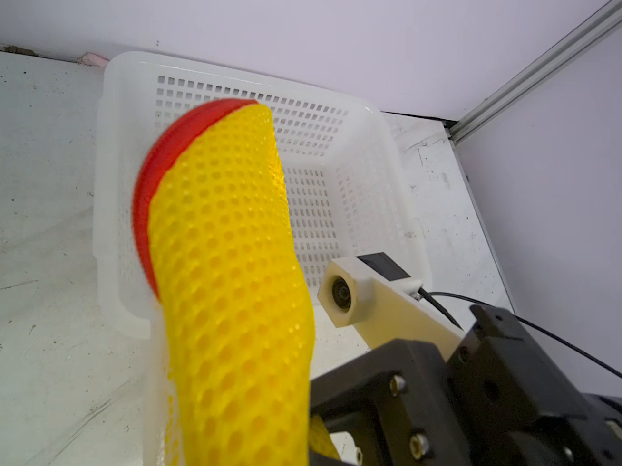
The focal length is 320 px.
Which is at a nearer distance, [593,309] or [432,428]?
[432,428]

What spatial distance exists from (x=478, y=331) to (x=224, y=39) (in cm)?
43.0

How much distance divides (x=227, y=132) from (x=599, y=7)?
0.739 meters

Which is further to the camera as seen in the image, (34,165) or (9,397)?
(34,165)

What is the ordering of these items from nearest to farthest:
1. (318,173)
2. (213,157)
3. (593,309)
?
1. (213,157)
2. (318,173)
3. (593,309)

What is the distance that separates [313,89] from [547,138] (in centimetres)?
48.1

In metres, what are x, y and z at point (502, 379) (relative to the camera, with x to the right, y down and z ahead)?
(0.060, 0.044, 0.110)

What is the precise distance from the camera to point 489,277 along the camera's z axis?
0.631 metres

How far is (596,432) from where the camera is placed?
3.84 inches

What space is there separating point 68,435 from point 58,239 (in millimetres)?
177

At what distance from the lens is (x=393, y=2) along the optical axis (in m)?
0.441

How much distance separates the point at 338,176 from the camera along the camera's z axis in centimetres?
50.4

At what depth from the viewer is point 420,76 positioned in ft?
1.941

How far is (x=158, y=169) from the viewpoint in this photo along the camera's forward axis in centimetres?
7.2

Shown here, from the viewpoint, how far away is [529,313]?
0.670m

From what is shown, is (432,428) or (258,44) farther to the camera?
(258,44)

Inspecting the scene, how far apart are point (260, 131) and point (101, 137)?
24.4 cm

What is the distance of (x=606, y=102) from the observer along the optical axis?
577 millimetres

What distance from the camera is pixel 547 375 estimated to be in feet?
0.363

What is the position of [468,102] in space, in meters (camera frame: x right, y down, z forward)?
(0.317, -0.251, 0.712)

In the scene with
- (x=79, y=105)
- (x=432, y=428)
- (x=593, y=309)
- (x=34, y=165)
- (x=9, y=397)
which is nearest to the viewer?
(x=432, y=428)

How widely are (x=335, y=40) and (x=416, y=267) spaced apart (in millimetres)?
316

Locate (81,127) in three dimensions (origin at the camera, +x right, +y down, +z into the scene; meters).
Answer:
(-0.278, -0.120, 0.355)
